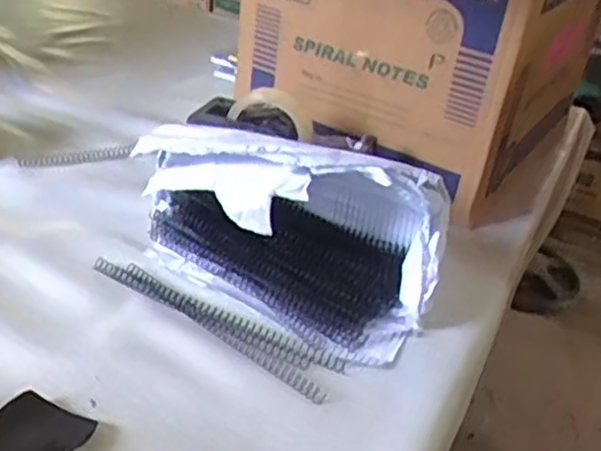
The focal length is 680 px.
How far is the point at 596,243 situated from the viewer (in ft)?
7.229

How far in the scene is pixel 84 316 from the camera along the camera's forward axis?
56.4 cm

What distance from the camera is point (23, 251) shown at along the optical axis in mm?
626

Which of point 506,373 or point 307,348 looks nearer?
point 307,348

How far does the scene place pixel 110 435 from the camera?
461mm

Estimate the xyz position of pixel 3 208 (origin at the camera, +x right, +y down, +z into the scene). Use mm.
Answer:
(-299, -17, 676)

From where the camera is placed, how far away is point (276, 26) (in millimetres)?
754

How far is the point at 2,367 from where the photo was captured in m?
0.498

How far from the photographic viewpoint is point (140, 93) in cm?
110.7

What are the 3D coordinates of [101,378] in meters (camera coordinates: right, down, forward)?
(-0.149, 0.114, 0.503)

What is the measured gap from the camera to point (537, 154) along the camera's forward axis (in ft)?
2.812

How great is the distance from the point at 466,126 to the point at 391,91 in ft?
0.276

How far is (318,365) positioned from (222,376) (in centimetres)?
7.7

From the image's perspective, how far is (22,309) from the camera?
1.828 ft

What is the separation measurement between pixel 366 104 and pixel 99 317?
0.358 metres

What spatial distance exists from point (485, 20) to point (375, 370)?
1.243 ft

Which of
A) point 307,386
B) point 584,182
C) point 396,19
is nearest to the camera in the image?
point 307,386

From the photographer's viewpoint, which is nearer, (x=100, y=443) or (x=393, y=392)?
(x=100, y=443)

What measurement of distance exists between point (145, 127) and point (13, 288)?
1.121ft

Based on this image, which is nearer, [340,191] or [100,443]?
[100,443]

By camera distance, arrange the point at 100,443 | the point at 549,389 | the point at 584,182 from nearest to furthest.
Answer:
the point at 100,443 → the point at 549,389 → the point at 584,182

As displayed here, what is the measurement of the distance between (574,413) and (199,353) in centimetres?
133.8

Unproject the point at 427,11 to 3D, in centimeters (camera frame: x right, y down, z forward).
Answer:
(12.3, -20.8, 66.1)
